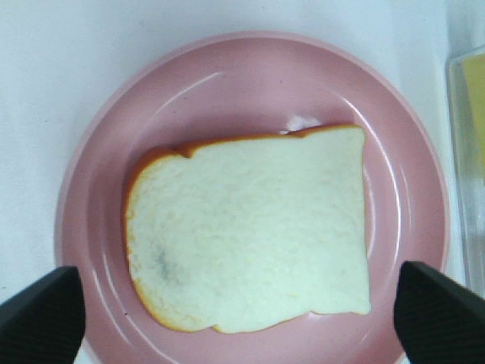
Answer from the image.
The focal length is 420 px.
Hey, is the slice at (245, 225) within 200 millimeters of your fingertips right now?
Yes
